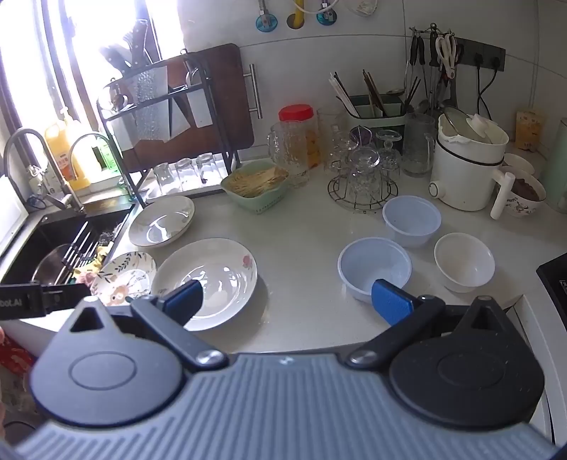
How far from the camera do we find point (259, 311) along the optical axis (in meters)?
0.409

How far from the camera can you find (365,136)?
1.815 ft

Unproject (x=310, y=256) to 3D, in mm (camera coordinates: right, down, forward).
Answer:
(46, 73, 487)

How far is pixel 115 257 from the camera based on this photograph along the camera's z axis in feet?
1.674

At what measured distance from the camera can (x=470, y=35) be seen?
0.513 metres

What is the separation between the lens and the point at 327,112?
64.2 centimetres

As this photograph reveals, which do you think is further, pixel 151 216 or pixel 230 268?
pixel 151 216

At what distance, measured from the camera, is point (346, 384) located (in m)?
0.045

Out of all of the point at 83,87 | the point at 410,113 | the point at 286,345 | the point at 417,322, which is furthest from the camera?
the point at 83,87

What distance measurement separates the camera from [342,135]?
627 millimetres

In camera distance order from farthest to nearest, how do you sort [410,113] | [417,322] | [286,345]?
1. [410,113]
2. [286,345]
3. [417,322]

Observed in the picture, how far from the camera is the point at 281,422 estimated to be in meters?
0.036

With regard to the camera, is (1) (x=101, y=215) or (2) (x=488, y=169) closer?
(2) (x=488, y=169)

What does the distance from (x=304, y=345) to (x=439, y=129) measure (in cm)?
50.9

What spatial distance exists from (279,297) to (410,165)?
478mm

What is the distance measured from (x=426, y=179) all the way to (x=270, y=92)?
48.4 centimetres

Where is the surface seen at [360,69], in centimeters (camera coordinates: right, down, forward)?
(21.1, -41.8, 62.8)

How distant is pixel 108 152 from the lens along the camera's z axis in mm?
788

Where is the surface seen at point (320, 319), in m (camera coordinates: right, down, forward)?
(0.053, 0.160, 0.383)

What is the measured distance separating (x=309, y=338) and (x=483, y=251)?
34.2 cm

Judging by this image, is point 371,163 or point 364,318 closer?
point 364,318

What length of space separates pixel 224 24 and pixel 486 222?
2.692ft

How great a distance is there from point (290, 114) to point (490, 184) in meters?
0.519
